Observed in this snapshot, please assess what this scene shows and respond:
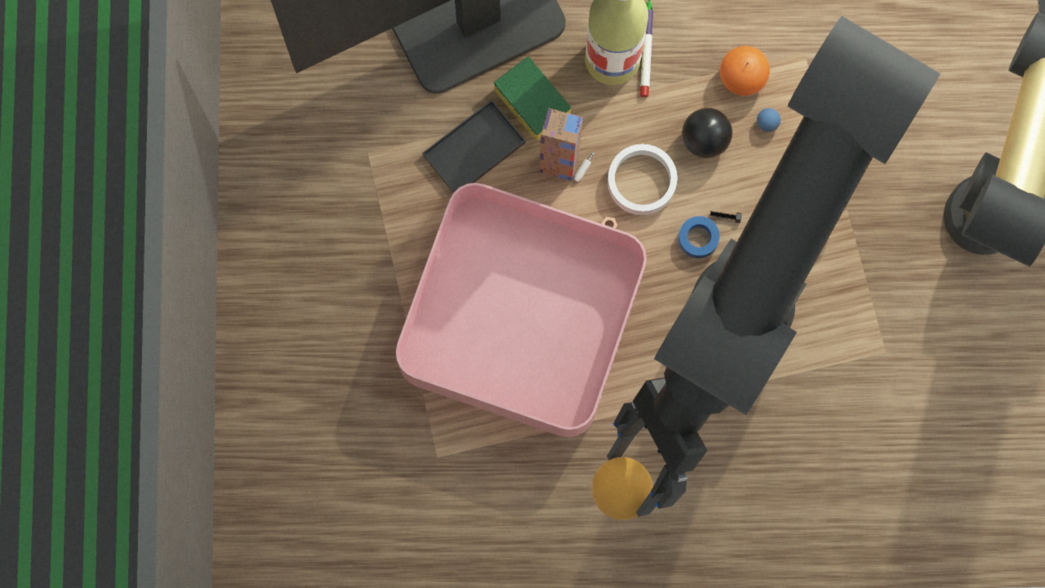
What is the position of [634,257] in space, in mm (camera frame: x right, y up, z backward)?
(151, 49, -2916)

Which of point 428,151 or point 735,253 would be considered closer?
point 735,253

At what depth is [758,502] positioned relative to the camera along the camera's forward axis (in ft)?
9.368

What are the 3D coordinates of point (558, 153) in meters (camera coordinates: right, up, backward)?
(0.046, 0.183, -2.818)

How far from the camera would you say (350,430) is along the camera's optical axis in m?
2.873

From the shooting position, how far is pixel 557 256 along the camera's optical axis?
2.916 metres

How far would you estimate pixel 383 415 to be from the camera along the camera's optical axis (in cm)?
287.7

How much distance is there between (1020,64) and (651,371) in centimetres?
62.5

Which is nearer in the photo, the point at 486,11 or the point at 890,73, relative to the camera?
the point at 890,73

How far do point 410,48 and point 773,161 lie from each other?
1.702ft

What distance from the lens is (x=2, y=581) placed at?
3.586 m

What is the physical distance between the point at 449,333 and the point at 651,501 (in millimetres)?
550

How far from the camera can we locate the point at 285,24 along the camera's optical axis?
8.766ft

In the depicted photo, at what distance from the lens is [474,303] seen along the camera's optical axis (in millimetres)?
2903

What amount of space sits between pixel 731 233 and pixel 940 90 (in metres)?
0.353

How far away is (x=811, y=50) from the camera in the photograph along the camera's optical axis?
297.7 centimetres

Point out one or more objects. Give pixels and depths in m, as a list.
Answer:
- sponge [529, 95]: 2.927 m
- tray [473, 147]: 2.946 m
